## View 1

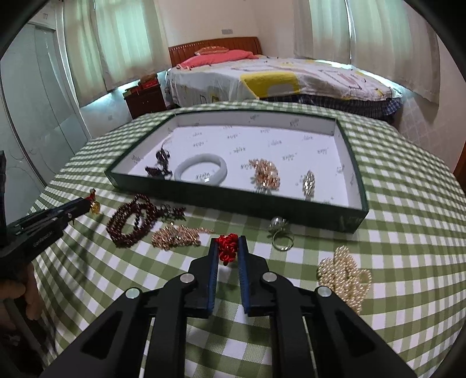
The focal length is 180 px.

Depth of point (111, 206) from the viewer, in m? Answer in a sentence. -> Point (111, 206) has a depth from the camera of 0.22 m.
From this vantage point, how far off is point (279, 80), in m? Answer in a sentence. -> In camera coordinates, point (279, 80) has a depth of 0.47 m.
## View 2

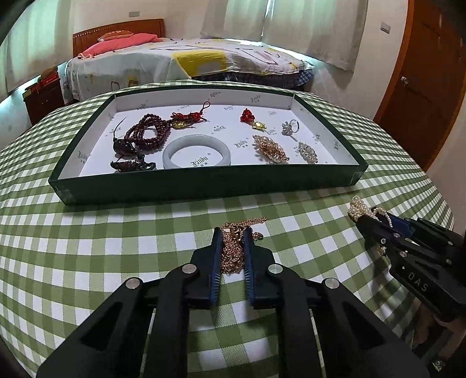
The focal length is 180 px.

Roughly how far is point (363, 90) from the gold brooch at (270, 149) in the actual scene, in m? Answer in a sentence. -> A straight line from point (363, 90) to the gold brooch at (270, 149) would be 1.66 m long.
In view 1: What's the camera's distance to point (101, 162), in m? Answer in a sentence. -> The range from the camera to point (101, 162) is 0.34 m.
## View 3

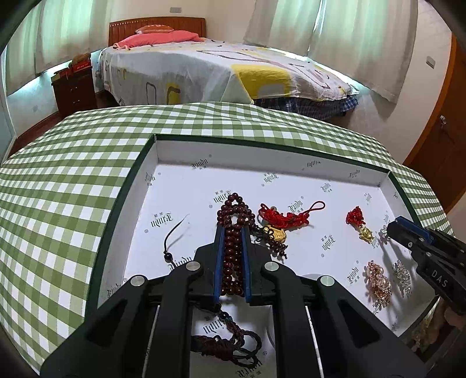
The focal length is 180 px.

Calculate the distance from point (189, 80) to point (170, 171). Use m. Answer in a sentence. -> The estimated distance from point (170, 171) to point (189, 80) is 0.35 m.
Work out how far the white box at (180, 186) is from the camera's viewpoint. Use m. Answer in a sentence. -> The distance between the lens and the white box at (180, 186) is 0.16 m.
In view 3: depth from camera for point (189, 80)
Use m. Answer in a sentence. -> Point (189, 80) has a depth from the camera of 0.40 m.
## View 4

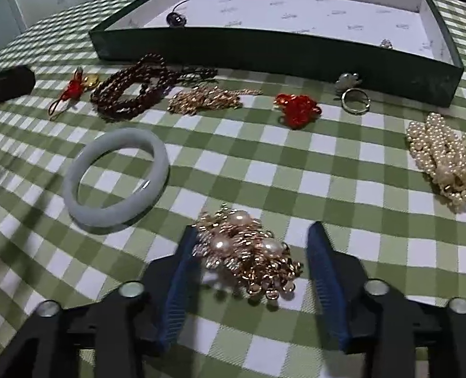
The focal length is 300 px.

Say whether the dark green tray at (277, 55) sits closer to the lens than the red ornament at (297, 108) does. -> No.
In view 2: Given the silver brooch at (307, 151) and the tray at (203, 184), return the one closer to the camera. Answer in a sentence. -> When the silver brooch at (307, 151) and the tray at (203, 184) are compared by distance to the camera, the closer is the tray.
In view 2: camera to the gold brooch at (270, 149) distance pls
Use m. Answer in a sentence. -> The gold brooch at (270, 149) is at a depth of 0.20 m.
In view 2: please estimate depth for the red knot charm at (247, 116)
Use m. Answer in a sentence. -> The distance between the camera and the red knot charm at (247, 116) comes out to 0.25 m.
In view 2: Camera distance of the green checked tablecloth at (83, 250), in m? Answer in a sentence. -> Seen from the camera, the green checked tablecloth at (83, 250) lies at a depth of 0.10 m.
